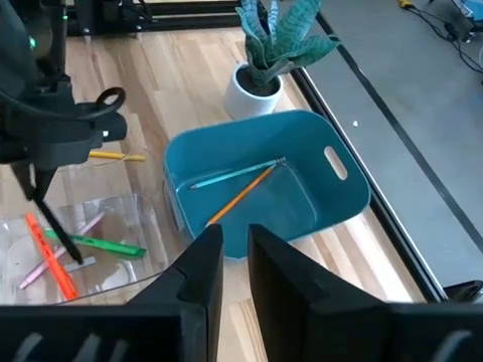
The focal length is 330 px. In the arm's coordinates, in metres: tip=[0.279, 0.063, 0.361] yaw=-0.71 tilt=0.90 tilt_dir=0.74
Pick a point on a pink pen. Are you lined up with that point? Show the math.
Pink pen: pixel (35, 273)
Going straight down, the gripper lands at: (173, 340)
Gap right in the picture ≈ -0.191 m
Gap up in the picture ≈ 0.076 m
Picture right, in the arm's axes = (cos(yaw), sin(yaw)) = (cos(-0.71), sin(-0.71)) = (0.758, -0.652)
Picture up, in the arm's axes = (-sin(yaw), cos(yaw)) = (0.652, 0.758)
Move = gap right * picture right + gap up * picture up = -0.191 * (0.758, -0.652) + 0.076 * (0.652, 0.758) = (-0.095, 0.182) m
New position = tip + move = (0.279, 0.063) + (-0.095, 0.182) = (0.184, 0.245) m
Length of the move = sqrt((-0.095)^2 + 0.182^2) = 0.205 m
Lined up (within 0.02 m)? 0.205 >= 0.02, so no
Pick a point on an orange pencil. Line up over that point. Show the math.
Orange pencil: pixel (62, 277)
Going straight down, the gripper lands at: (173, 340)
Gap right in the picture ≈ -0.155 m
Gap up in the picture ≈ 0.073 m
Picture right, in the arm's axes = (cos(yaw), sin(yaw)) = (cos(-0.71), sin(-0.71)) = (0.758, -0.652)
Picture up, in the arm's axes = (-sin(yaw), cos(yaw)) = (0.652, 0.758)
Move = gap right * picture right + gap up * picture up = -0.155 * (0.758, -0.652) + 0.073 * (0.652, 0.758) = (-0.070, 0.156) m
New position = tip + move = (0.279, 0.063) + (-0.070, 0.156) = (0.209, 0.219) m
Length of the move = sqrt((-0.070)^2 + 0.156^2) = 0.171 m
Lined up before moving (within 0.02 m)? 0.171 >= 0.02, so no
